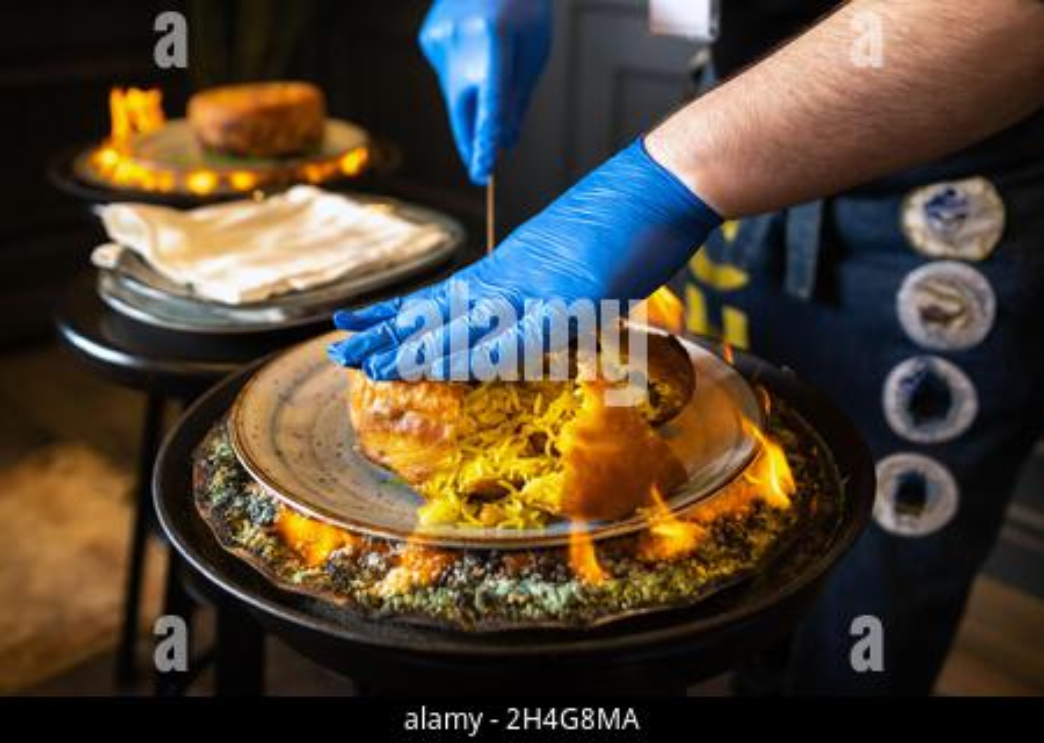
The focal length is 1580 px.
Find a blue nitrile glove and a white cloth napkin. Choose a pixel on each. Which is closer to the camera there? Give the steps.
Blue nitrile glove: at (544, 263), depth ≈ 97.2 cm
White cloth napkin: at (267, 242), depth ≈ 135.2 cm
Comparison: 97.2 < 135.2
Answer: blue nitrile glove
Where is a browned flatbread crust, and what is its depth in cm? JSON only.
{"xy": [585, 442], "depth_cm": 88.2}
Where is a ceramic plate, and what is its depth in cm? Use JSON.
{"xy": [379, 502], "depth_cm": 90.0}
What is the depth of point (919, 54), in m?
0.882
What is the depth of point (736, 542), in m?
0.875
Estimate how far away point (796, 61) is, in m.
0.915
